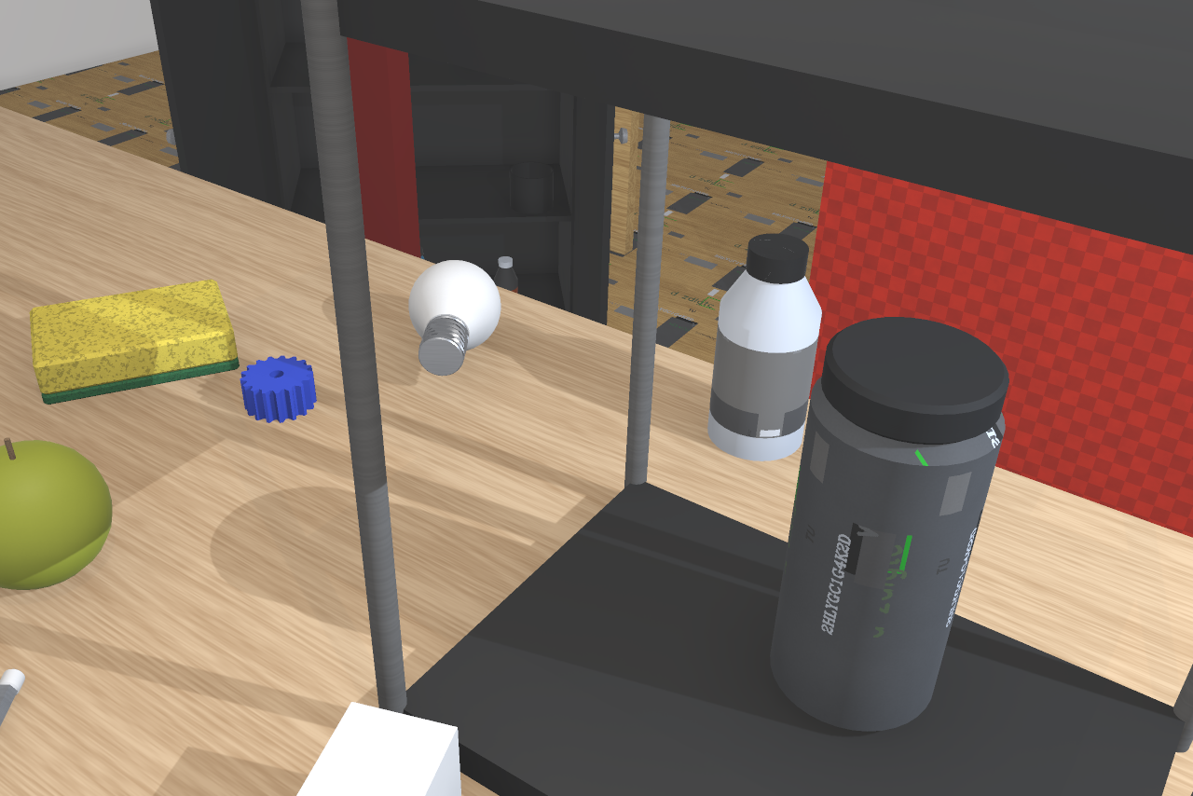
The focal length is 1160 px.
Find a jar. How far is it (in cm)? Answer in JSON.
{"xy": [885, 517], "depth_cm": 38.1}
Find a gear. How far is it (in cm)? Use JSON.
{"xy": [278, 389], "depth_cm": 62.5}
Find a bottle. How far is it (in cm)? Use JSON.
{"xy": [765, 352], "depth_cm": 57.8}
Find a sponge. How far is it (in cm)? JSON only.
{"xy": [130, 340], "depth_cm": 64.8}
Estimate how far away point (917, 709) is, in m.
0.44
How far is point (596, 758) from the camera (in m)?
0.43
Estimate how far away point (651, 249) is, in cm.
49.7
